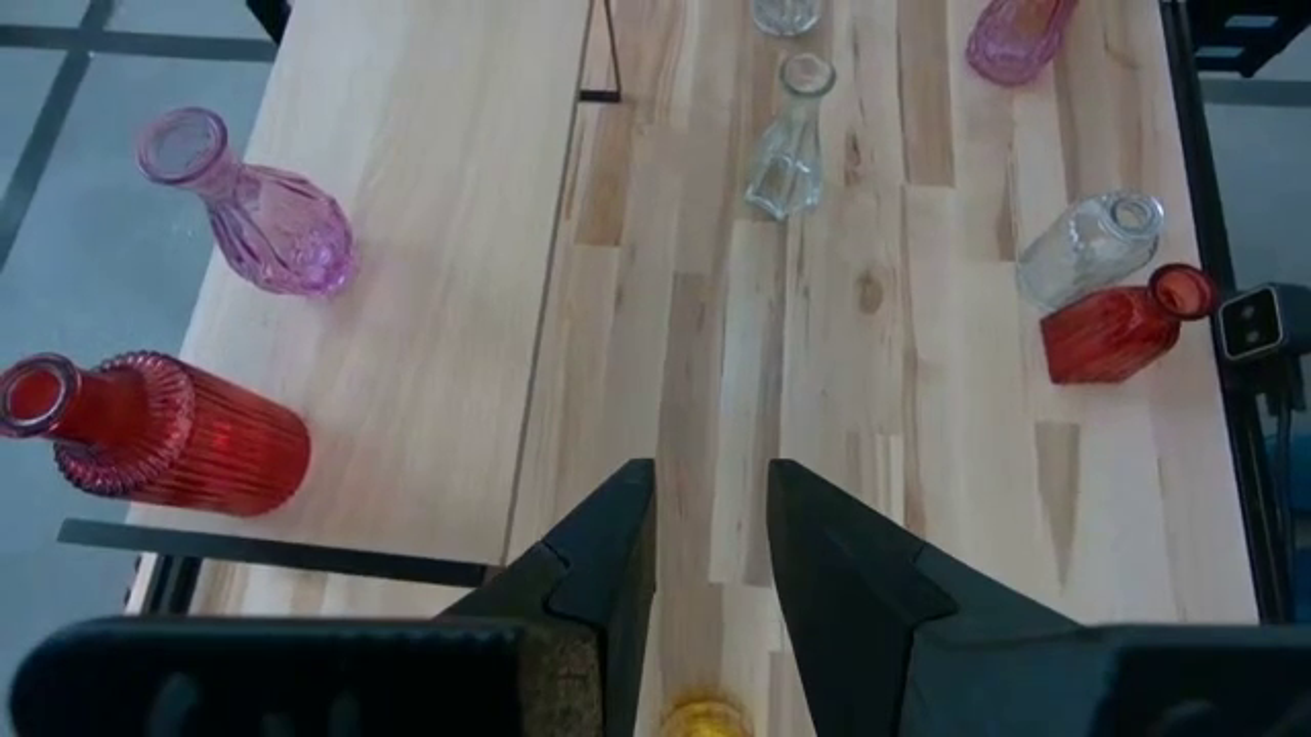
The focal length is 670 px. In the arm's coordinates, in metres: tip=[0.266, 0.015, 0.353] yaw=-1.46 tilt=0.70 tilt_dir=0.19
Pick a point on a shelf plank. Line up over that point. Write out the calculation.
Shelf plank: pixel (412, 308)
Spot straight below the gripper: (713, 585)
Offset right in the image ≈ -0.162 m
Offset up in the image ≈ 0.140 m
Image right, in the arm's axes = (cos(yaw), sin(yaw)) = (cos(-1.46), sin(-1.46)) = (0.111, -0.994)
Image up, in the arm's axes = (-sin(yaw), cos(yaw)) = (0.994, 0.111)
Move = offset right × image right + offset up × image up = -0.162 × (0.111, -0.994) + 0.140 × (0.994, 0.111) = (0.121, 0.177) m
Target = tip + move = (0.266, 0.015) + (0.121, 0.177) = (0.387, 0.192) m
Distance to move = √(0.121² + 0.177²) = 0.214 m
Already lined up (within 0.02 m)? 0.214 ≥ 0.02, so no
